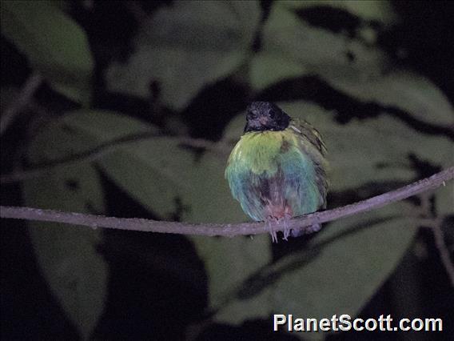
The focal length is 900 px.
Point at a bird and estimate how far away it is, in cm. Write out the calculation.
Pixel: (277, 169)
Edges: (264, 102), (292, 236)
Size in the image = √((292 − 264)² + (236 − 102)²) = 137 px
Actual size ≈ 11.8 cm
Distance = focal length × actual size ÷ size in the image = 900 × 11.8 ÷ 137 = 77.5 cm
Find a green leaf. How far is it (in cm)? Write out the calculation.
Pixel: (364, 146)
Edges: (230, 122), (451, 161)
Size in the image = √((451 − 230)² + (161 − 122)²) = 224 px
Actual size ≈ 19.0 cm
Distance = focal length × actual size ÷ size in the image = 900 × 19.0 ÷ 224 = 76.3 cm
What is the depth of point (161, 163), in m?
0.807
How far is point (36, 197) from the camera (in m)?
0.834
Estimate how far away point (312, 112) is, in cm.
75.8
